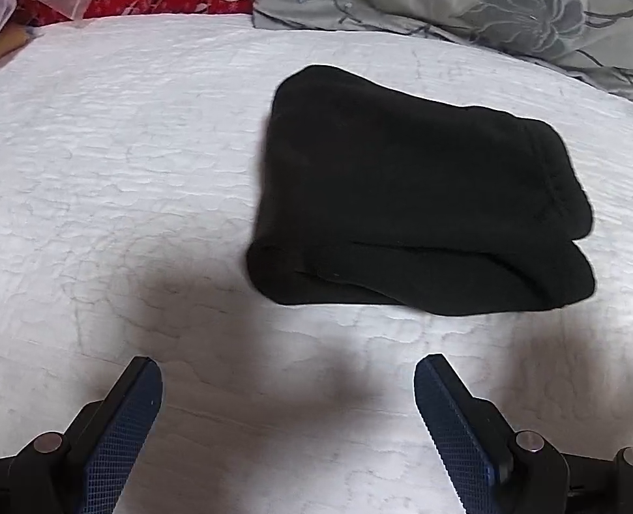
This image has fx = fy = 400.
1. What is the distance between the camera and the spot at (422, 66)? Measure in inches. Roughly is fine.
About 14 inches.
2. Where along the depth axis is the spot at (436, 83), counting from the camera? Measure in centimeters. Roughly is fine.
About 34 centimeters.
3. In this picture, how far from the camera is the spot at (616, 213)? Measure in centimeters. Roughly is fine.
About 25 centimeters.
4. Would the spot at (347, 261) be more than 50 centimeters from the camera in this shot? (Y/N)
N.
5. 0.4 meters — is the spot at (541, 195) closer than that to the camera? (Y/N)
Y.
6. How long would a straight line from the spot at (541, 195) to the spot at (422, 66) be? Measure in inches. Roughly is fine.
About 9 inches.
